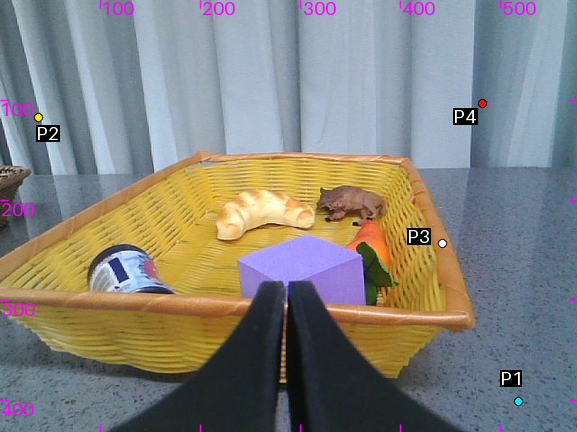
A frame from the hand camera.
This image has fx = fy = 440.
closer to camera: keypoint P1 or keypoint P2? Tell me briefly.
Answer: Keypoint P1 is nearer.
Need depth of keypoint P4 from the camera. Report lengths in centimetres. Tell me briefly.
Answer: I'd estimate 72.4 cm.
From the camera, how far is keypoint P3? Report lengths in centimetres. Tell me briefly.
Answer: Around 30.7 cm.
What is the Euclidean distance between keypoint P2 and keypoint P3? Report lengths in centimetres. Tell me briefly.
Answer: Somewhere around 76.6 cm.
